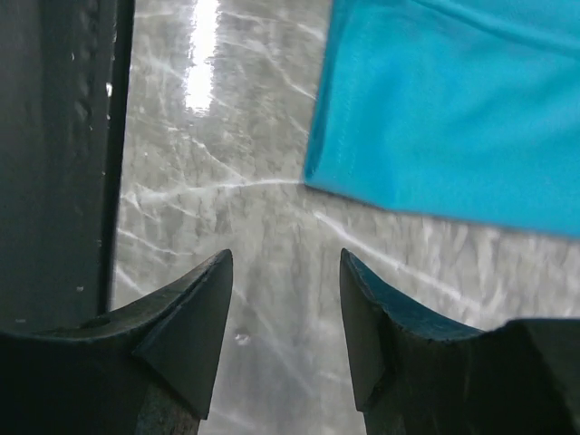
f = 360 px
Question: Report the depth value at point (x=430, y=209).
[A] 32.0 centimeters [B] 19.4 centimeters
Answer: B

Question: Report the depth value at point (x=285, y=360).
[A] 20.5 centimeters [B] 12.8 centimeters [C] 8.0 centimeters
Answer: A

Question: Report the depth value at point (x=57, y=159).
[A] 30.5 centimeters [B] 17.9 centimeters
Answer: B

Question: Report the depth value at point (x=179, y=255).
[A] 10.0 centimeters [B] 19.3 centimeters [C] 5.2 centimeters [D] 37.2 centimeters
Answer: B

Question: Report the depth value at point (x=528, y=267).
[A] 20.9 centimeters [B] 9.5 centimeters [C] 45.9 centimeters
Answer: A

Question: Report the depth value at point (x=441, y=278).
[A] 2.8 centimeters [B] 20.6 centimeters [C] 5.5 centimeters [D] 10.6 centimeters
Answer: B

